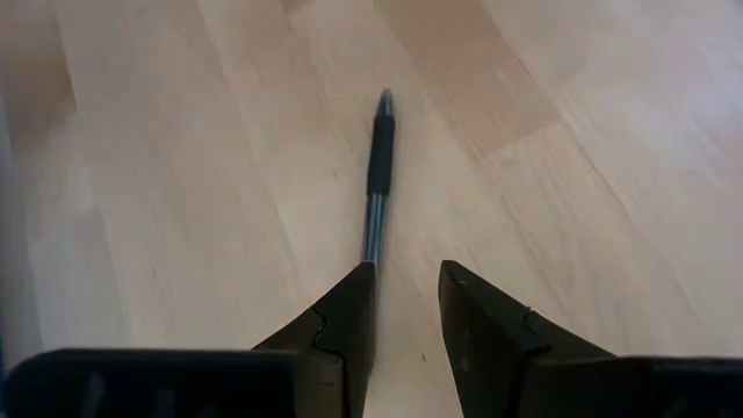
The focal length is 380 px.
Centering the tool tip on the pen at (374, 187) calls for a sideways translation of 11 mm to the left.
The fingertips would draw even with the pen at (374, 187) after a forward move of 73 mm.
